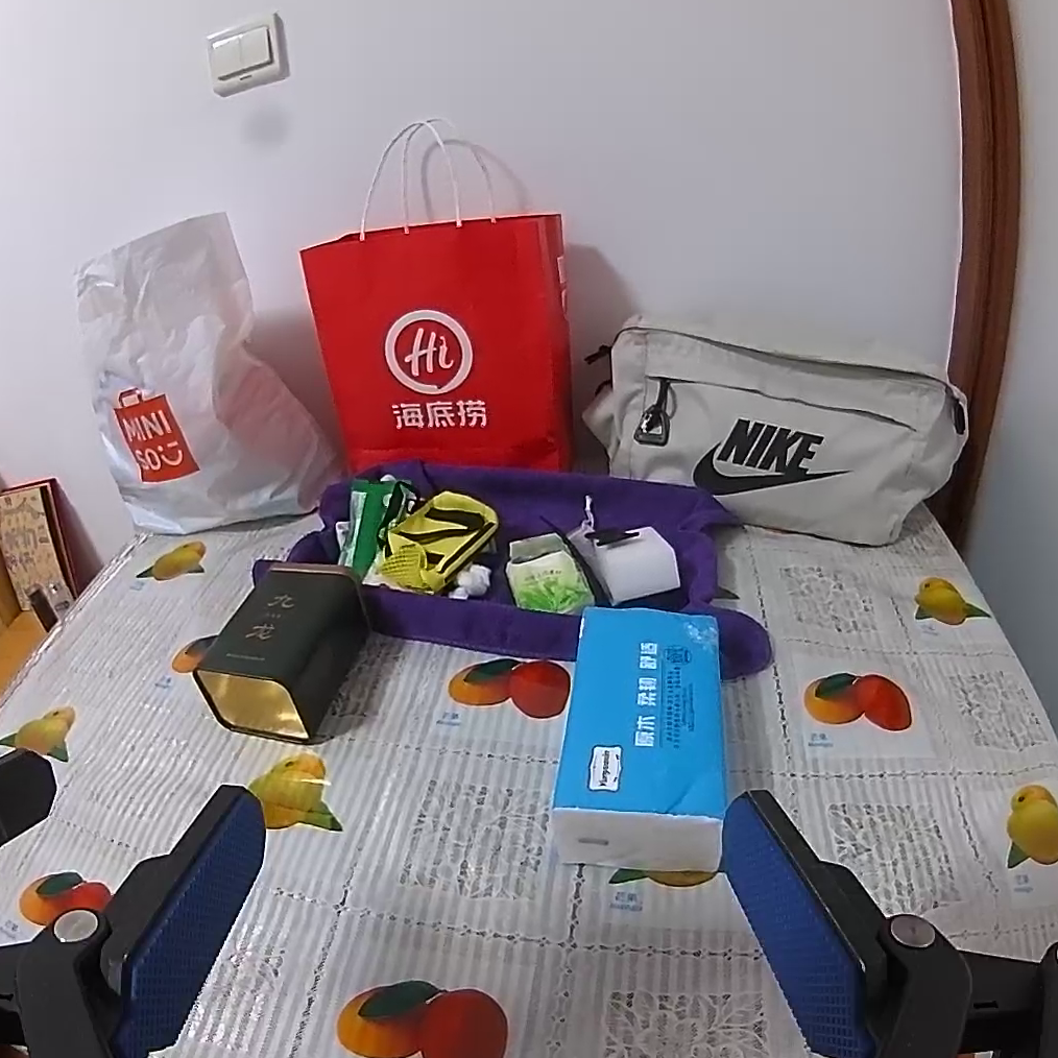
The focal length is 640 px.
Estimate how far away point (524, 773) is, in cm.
38.9
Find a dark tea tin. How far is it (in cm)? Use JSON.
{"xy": [283, 652], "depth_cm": 39.8}
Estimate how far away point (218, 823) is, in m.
0.094
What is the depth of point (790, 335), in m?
0.516
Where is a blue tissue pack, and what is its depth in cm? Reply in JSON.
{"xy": [639, 735], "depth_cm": 32.5}
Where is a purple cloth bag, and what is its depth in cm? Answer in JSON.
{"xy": [481, 622], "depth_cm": 46.2}
